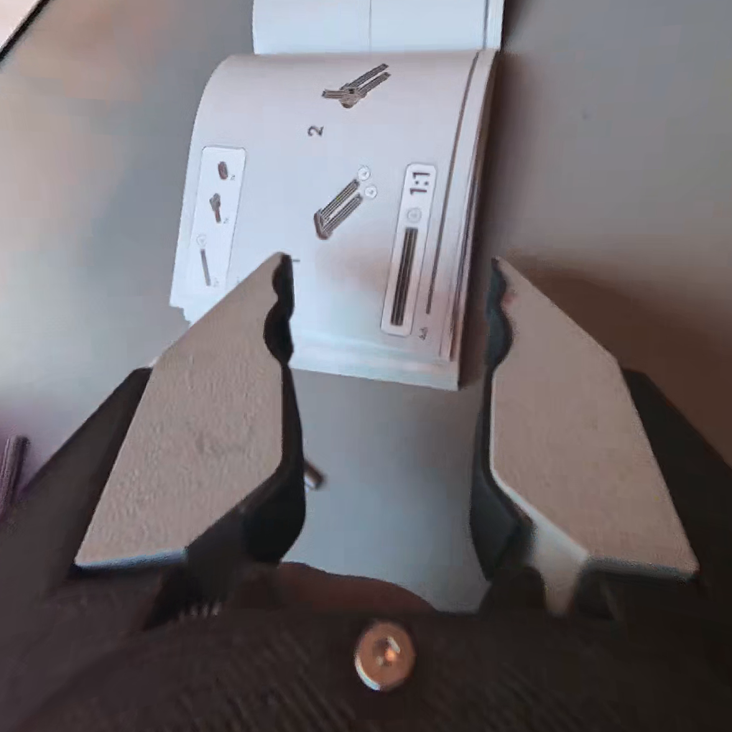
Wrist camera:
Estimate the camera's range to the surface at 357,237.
It's about 16cm away.
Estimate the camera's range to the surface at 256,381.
It's about 9cm away.
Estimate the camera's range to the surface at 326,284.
It's about 17cm away.
